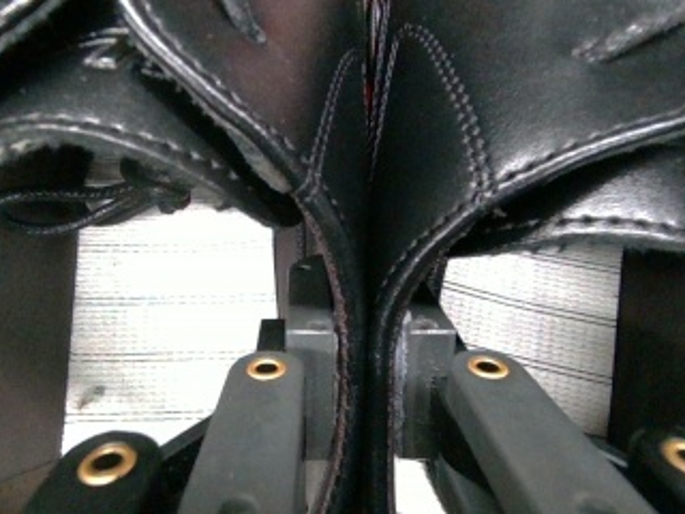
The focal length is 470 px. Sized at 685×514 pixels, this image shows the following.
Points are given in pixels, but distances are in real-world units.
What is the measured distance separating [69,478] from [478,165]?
0.06 metres

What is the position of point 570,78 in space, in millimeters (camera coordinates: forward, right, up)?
(65, 31, 24)

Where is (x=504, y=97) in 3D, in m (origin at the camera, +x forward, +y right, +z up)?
(0.068, 0.023, 0.023)

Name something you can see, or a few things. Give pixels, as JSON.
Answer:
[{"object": "shoes", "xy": [356, 161]}]

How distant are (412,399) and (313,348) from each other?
0.059 feet

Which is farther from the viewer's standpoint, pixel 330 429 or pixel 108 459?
pixel 330 429

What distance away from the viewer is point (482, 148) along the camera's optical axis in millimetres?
66

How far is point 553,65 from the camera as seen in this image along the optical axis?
0.218 ft

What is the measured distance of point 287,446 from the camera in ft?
0.18

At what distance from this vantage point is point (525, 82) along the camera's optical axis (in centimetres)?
6.7

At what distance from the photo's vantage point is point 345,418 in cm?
7.6

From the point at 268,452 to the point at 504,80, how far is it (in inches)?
2.35

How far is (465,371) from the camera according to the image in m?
0.07

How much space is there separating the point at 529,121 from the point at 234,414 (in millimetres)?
55

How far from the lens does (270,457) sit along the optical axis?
0.05 metres

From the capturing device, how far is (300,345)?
7.5cm
